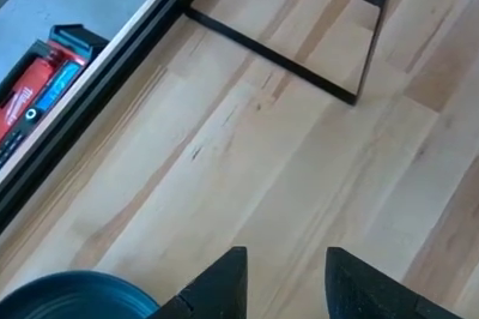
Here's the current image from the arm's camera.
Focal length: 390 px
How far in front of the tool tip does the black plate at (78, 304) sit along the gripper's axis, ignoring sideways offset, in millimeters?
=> 174 millimeters
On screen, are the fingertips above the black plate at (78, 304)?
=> yes
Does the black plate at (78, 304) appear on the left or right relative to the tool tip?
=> left
